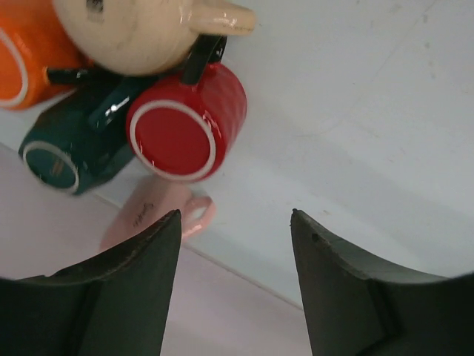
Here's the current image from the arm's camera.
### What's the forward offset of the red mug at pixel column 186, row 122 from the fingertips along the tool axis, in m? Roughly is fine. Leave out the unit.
0.08

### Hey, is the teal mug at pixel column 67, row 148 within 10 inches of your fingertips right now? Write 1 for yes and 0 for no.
1

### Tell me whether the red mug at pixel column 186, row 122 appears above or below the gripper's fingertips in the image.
above

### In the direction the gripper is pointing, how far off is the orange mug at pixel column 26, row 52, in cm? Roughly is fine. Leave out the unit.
12

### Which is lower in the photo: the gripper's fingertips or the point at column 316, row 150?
the gripper's fingertips

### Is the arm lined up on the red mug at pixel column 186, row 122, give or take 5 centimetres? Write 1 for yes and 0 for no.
1

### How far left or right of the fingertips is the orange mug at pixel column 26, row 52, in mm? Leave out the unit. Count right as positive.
-150

